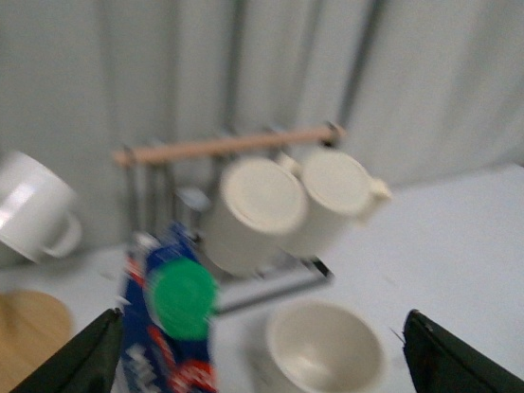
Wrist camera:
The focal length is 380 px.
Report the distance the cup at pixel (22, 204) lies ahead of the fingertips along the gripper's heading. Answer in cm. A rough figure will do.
The cup at pixel (22, 204): 18 cm.
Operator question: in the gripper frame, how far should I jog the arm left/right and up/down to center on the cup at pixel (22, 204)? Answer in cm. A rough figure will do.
Move 16 cm to the left and 6 cm down.
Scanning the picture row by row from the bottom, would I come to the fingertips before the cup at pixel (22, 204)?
Yes.
